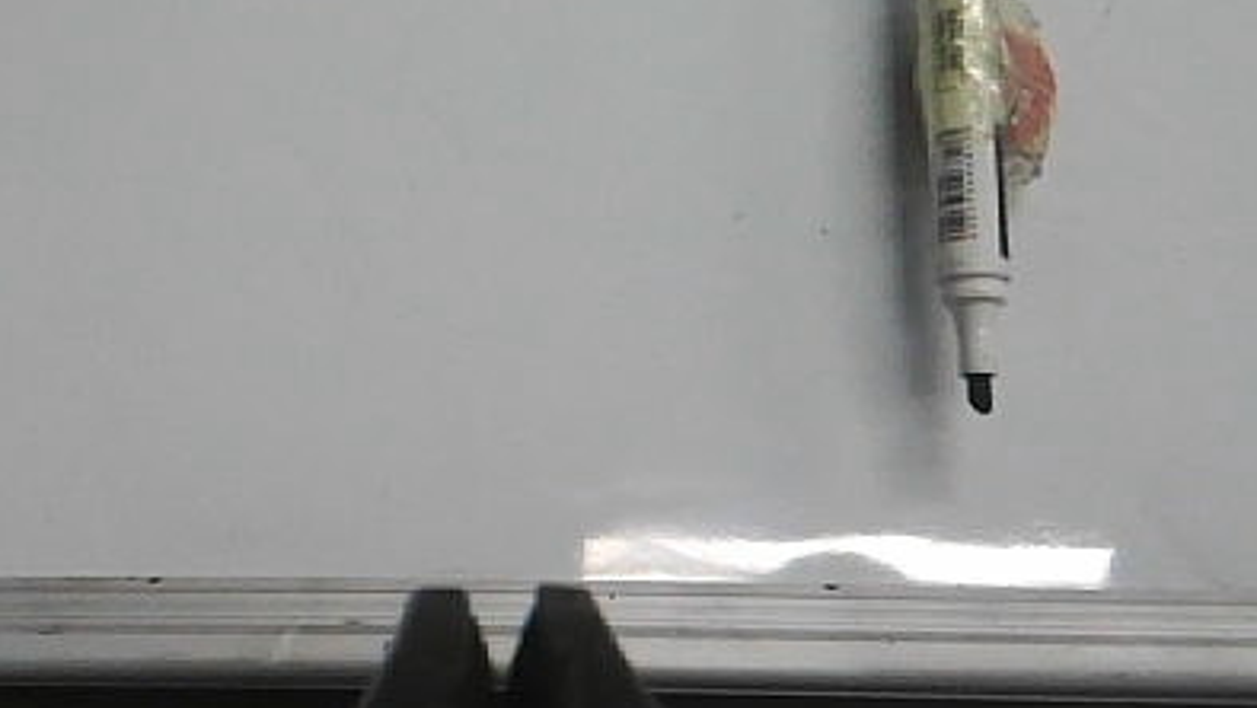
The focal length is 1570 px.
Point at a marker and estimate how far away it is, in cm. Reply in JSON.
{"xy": [961, 30], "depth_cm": 32.3}
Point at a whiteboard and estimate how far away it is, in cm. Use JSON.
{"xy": [154, 65], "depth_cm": 34.7}
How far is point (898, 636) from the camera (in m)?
0.317
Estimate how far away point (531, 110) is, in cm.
34.5
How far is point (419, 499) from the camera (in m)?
0.325
